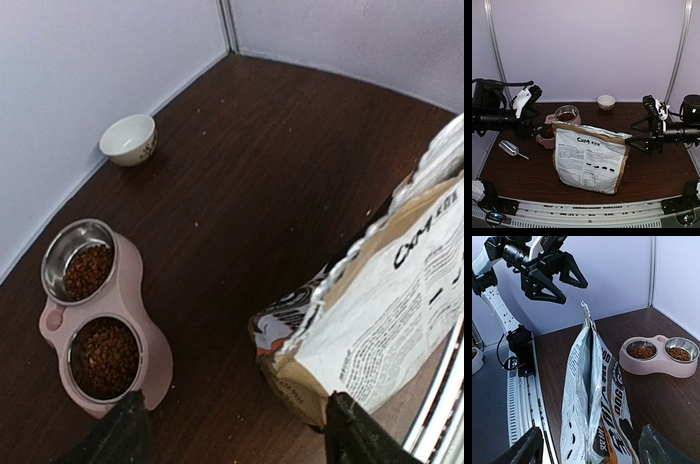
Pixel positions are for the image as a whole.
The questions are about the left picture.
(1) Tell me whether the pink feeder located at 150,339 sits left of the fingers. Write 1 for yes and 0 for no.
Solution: 1
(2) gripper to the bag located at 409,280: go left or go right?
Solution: Right
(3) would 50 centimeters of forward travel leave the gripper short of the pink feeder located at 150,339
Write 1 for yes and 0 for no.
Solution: 0
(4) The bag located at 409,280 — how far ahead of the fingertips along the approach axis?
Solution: 3.8 inches
